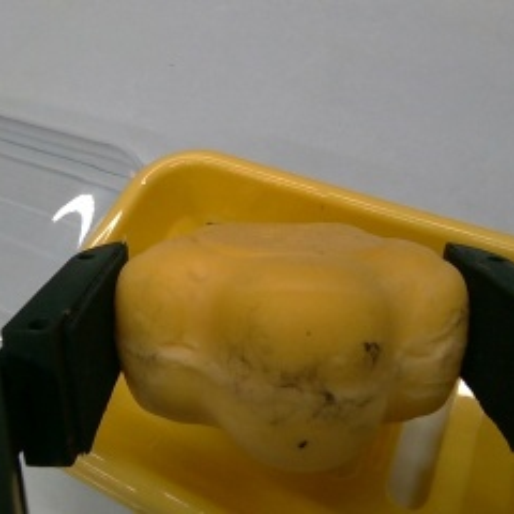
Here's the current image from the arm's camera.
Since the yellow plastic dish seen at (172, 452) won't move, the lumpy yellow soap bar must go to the left in the image to meet it.
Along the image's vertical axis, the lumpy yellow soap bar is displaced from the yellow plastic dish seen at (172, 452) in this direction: up.
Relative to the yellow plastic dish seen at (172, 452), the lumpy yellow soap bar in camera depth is closer.
